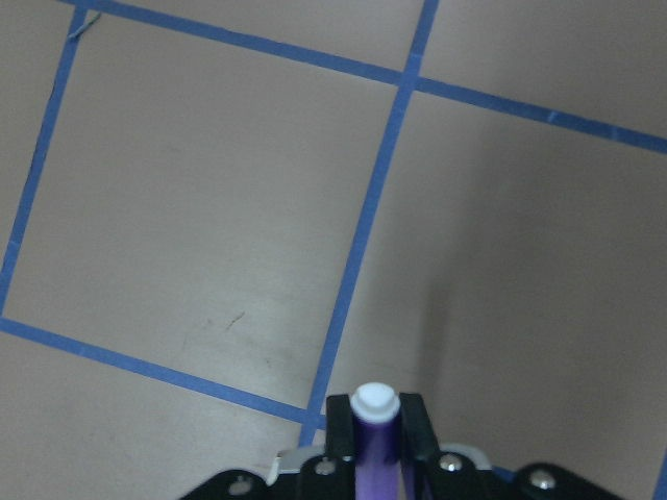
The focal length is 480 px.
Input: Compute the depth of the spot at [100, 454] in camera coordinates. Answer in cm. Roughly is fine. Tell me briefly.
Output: I'd estimate 35 cm.
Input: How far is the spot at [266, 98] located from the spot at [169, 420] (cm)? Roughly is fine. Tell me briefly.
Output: I get 24 cm.
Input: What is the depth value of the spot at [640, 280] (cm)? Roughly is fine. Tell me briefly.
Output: Approximately 33 cm.
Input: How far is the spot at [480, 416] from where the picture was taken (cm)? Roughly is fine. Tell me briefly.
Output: Roughly 33 cm.
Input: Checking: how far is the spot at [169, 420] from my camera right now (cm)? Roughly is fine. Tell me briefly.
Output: The spot at [169, 420] sits about 35 cm away.
